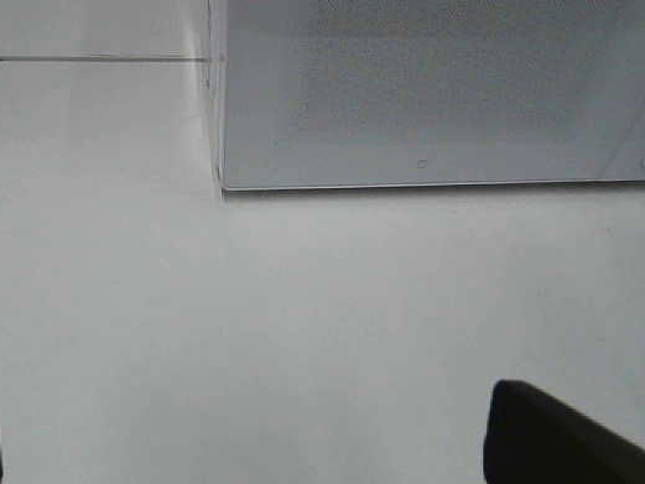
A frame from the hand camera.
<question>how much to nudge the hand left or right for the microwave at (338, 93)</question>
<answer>right by 7.5 cm</answer>
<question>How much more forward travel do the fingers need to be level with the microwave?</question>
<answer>37.9 cm</answer>
